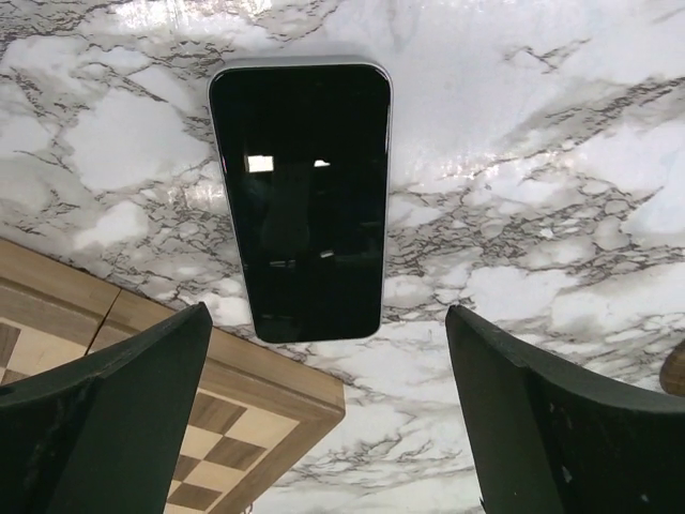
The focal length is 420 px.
How much distance separates the camera from the spot at [454, 146]?
Looks like 7.4 inches.
In this picture, how far from the camera is the spot at [67, 293]?
Roughly 7.6 inches from the viewpoint.
camera to the spot at [527, 200] longer than camera to the spot at [460, 381]?
yep
distance from camera to the spot at [279, 216]?
It's 7.5 inches away.
